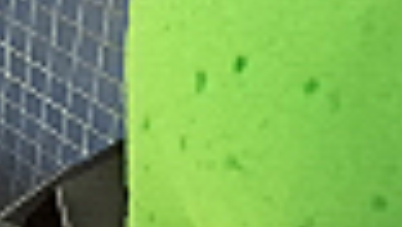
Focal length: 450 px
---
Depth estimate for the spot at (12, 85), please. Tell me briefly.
Roughly 868 mm from the viewpoint.

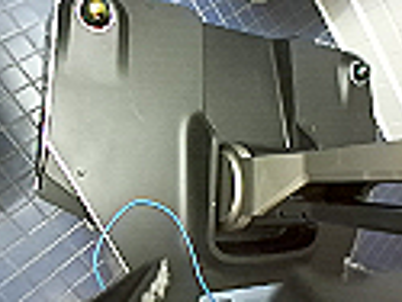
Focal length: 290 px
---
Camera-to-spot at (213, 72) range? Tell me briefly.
Roughly 530 mm.

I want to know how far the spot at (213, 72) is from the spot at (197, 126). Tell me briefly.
Close to 146 mm.

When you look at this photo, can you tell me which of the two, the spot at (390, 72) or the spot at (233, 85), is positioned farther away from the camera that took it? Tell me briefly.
Farther: the spot at (390, 72)

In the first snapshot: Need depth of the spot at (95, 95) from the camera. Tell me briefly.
The spot at (95, 95) sits about 755 mm away.

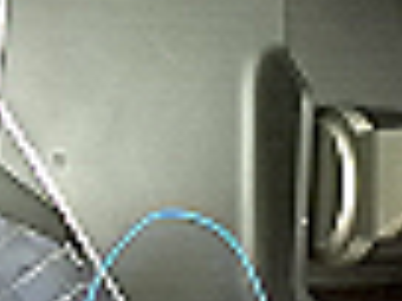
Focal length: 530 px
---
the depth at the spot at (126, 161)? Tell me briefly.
Its depth is about 405 mm.

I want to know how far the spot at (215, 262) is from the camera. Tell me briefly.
411 mm, roughly.

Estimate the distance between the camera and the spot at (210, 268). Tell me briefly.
Its depth is about 410 mm.

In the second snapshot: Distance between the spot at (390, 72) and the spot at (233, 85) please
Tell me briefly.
About 573 mm.

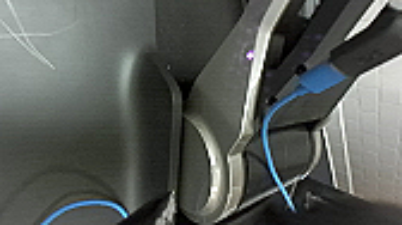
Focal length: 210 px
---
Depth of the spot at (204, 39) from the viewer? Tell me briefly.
Roughly 303 mm from the viewpoint.

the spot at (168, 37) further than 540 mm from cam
no

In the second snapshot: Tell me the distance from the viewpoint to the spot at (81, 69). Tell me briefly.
The spot at (81, 69) sits about 400 mm away.

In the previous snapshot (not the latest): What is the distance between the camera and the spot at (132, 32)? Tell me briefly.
That's 421 mm.

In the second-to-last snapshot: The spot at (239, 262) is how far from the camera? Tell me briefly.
Its depth is about 415 mm.

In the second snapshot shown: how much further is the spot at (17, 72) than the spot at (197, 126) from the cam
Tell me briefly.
183 mm farther.

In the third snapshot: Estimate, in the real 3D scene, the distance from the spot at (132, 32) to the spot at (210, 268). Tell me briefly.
Looks like 191 mm.

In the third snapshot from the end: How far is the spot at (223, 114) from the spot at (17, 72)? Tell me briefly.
Roughly 458 mm in a straight line.

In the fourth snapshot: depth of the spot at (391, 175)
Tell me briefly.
It's roughly 1276 mm from the lens.

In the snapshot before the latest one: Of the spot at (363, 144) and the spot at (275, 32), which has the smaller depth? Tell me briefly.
Going with the spot at (363, 144).

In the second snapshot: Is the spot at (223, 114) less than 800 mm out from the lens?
yes

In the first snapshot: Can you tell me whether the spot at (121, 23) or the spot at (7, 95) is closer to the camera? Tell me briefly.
The spot at (121, 23), by the look of it.

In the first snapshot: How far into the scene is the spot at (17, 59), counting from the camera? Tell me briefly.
Around 841 mm.

